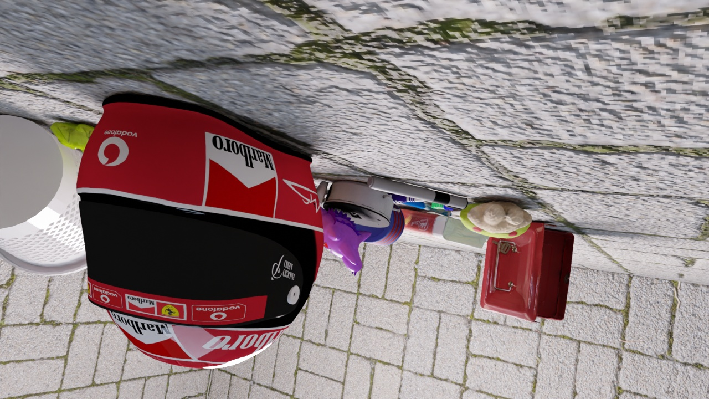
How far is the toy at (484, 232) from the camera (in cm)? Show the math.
Edges: (460, 211), (522, 234)
Real span ≈ 8.4 cm
Apparent span = sqrt((522 - 460)^2 + (234 - 211)^2) = 66 px
Focal length ≈ 510 px
Distance from the camera = focal length * real span / apparent span = 510 * 8.4 / 66 = 64.9 cm
